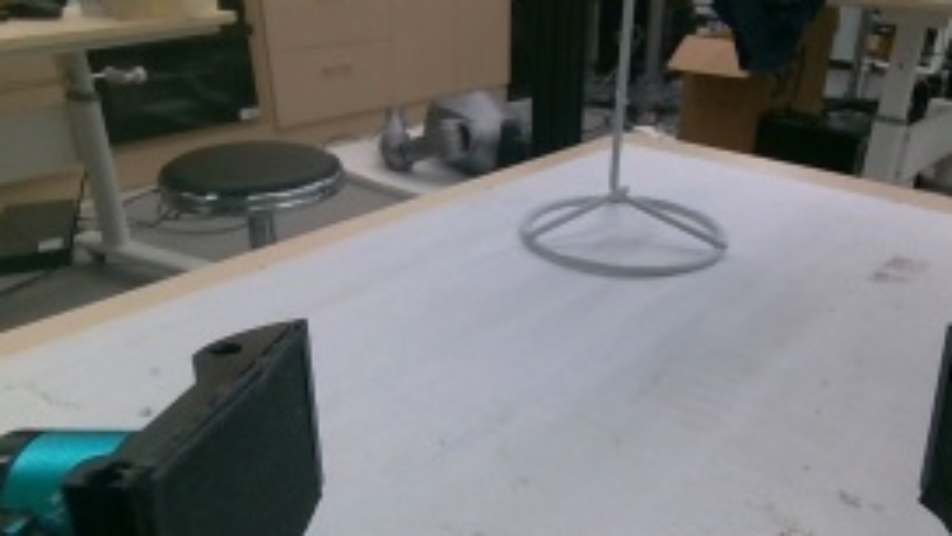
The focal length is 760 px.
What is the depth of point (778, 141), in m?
2.21
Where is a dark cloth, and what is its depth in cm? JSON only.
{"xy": [764, 12], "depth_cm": 40.6}
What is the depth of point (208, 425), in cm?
7.0
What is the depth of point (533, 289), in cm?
43.5
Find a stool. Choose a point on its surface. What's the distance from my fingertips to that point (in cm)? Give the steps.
Where the fingertips would meet: pixel (611, 375), depth ≈ 11.4 cm
Stool: pixel (239, 176), depth ≈ 130.6 cm
Ahead = object depth − fingertip depth = 130.6 − 11.4 = 119.2 cm
Right of the fingertips ≈ -53.8 cm
Down from the fingertips ≈ -26.3 cm
Total distance = √(ahead² + right² + down²) = √(119.2² + (-53.8)² + (-26.3)²) = 133.4 cm
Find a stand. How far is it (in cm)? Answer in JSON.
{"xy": [533, 229], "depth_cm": 49.2}
